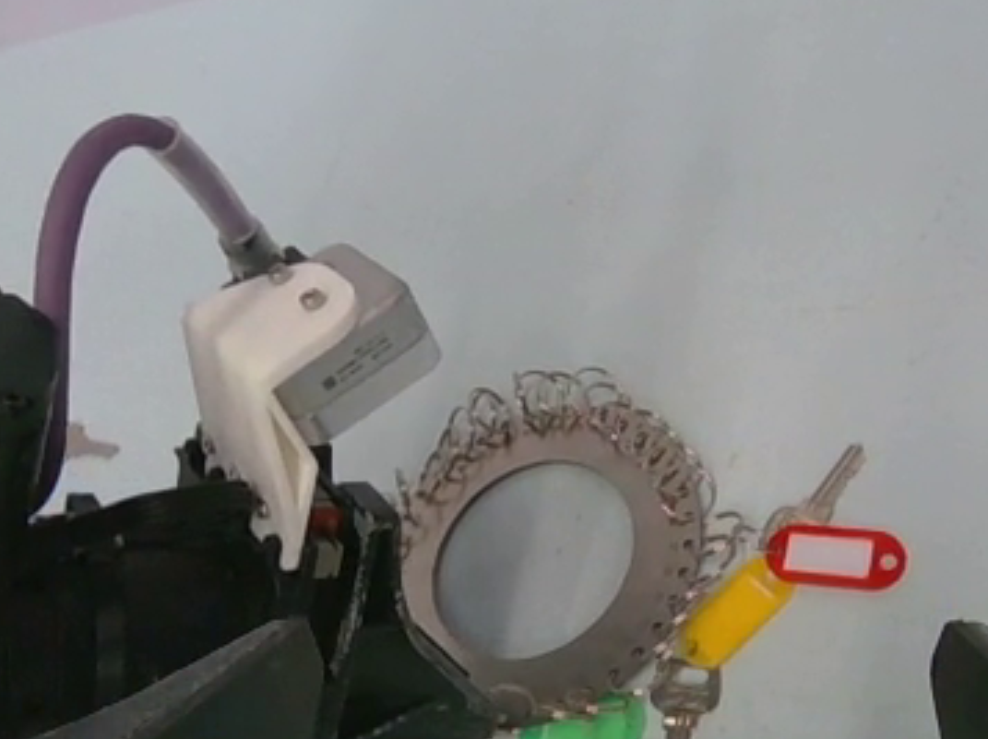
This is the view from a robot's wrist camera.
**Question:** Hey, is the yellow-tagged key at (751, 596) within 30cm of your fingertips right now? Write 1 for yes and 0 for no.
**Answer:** 1

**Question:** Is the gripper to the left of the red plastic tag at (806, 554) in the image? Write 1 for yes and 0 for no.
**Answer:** 1

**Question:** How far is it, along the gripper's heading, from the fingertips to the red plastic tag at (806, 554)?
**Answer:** 150mm along the approach axis.

